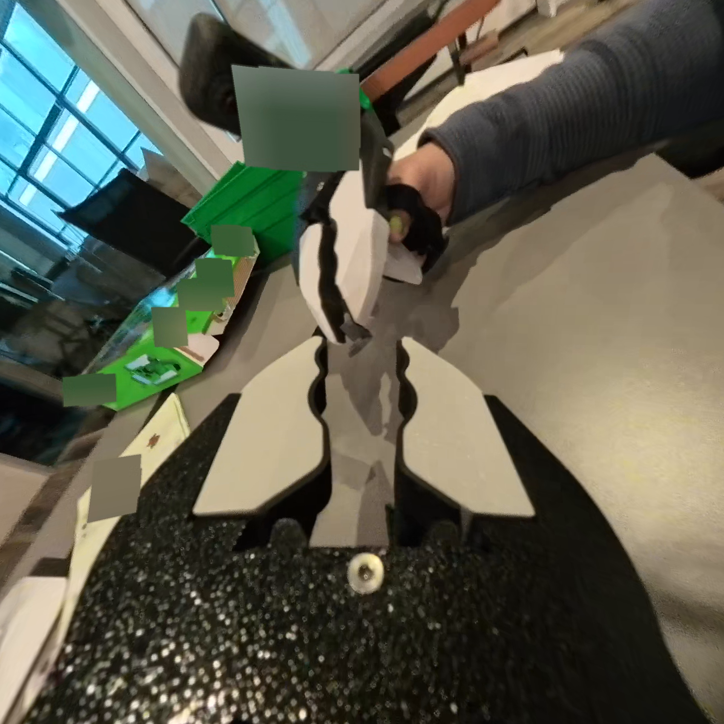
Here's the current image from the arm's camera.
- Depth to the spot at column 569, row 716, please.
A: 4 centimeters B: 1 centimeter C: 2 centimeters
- A: 4 centimeters
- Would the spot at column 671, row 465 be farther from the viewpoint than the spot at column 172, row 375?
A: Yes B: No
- B: No
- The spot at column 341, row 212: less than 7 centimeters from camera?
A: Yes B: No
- B: No
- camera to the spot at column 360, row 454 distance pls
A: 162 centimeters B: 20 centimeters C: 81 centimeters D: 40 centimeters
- B: 20 centimeters
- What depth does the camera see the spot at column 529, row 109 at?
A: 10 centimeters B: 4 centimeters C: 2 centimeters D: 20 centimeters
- D: 20 centimeters
